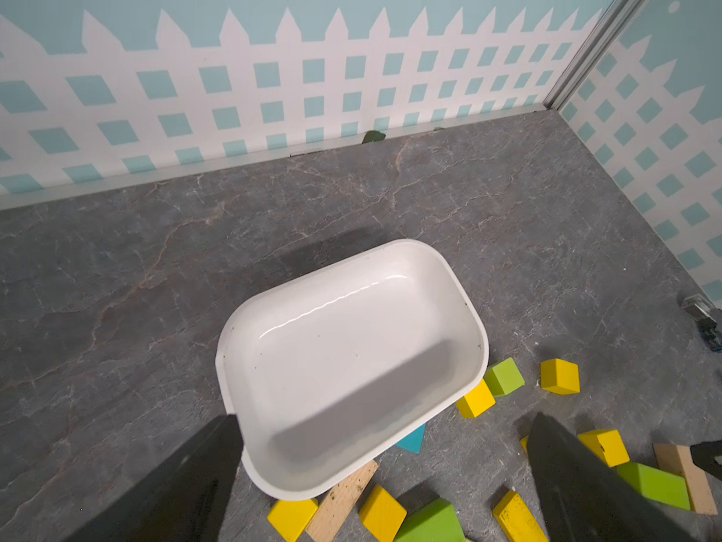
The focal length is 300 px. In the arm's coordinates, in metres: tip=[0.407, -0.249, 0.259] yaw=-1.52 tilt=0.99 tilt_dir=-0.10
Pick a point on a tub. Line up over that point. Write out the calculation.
Tub: pixel (343, 337)
Going straight down, the gripper lands at: (330, 440)
Offset right in the image: about 0.006 m
Offset up in the image: about 0.098 m
Image right, in the arm's axes = (cos(yaw), sin(yaw)) = (cos(-1.52), sin(-1.52)) = (0.051, -0.999)
Image up, in the arm's axes = (-sin(yaw), cos(yaw)) = (0.999, 0.051)
Move = offset right * image right + offset up * image up = 0.006 * (0.051, -0.999) + 0.098 * (0.999, 0.051) = (0.098, -0.001) m
Target = tip + move = (0.407, -0.249) + (0.098, -0.001) = (0.505, -0.250) m
Length of the move = sqrt(0.098^2 + (-0.001)^2) = 0.098 m
Lined up before the move (within 0.02 m)? 0.098 >= 0.02, so no
